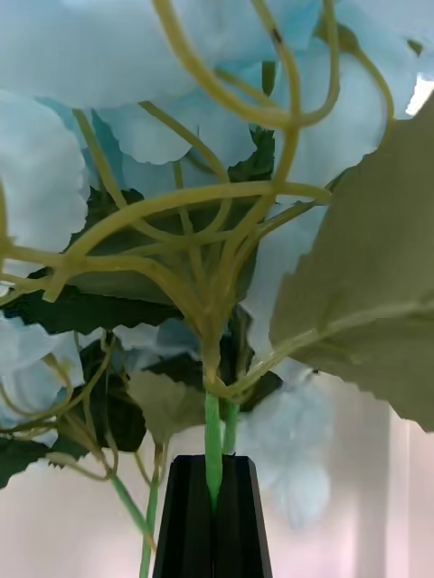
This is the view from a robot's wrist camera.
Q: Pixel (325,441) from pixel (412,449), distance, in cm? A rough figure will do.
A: 6cm
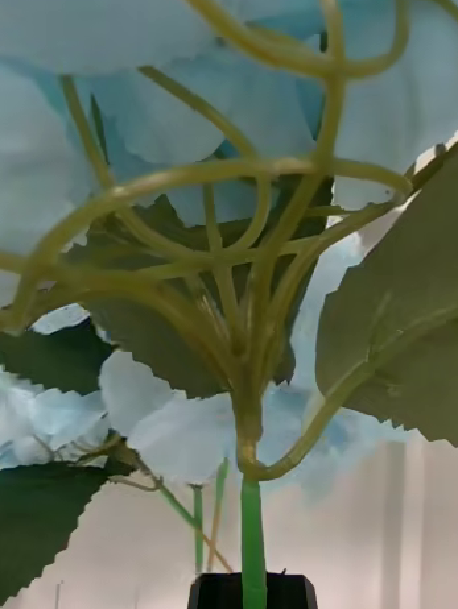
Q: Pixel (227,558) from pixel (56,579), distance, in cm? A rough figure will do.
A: 11cm
